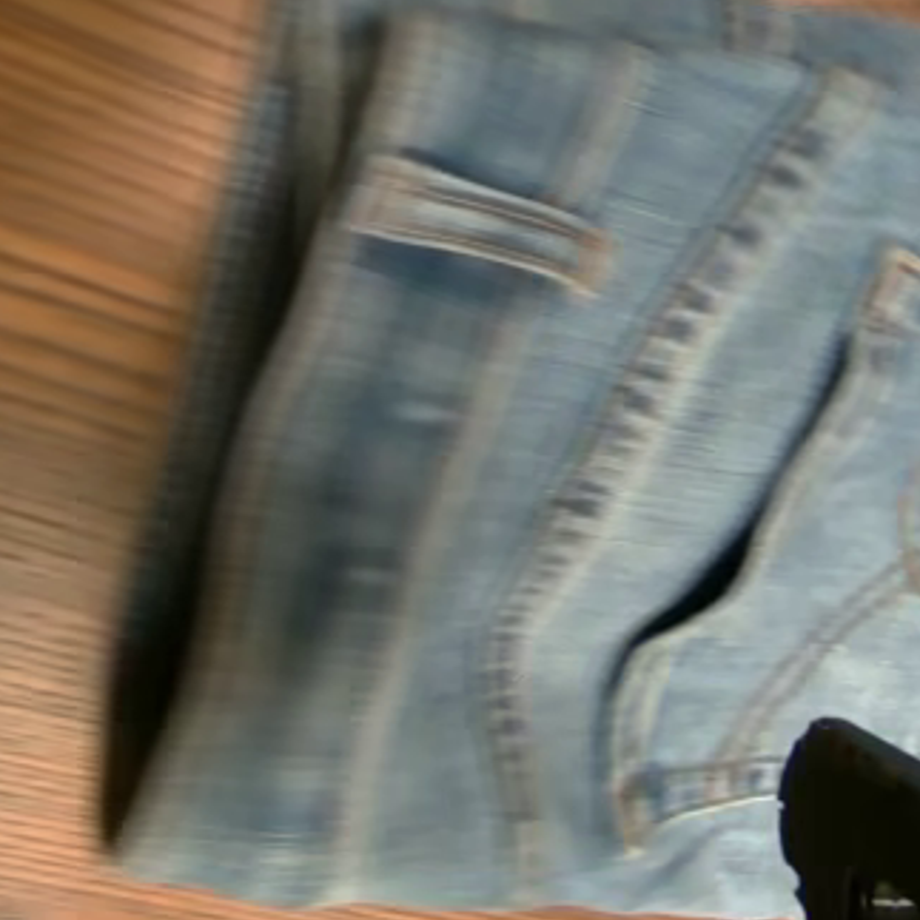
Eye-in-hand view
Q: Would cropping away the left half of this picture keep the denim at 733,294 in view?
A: yes
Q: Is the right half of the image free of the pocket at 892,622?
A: no
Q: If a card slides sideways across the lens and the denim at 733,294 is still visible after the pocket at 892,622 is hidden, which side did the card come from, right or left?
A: right
